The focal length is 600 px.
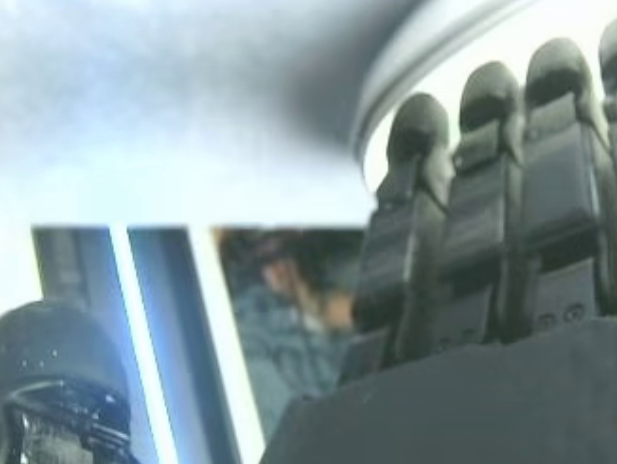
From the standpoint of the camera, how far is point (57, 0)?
0.17 meters

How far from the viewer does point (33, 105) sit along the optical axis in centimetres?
21.3

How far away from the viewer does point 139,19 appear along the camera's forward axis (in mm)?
185

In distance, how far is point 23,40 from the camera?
183 millimetres
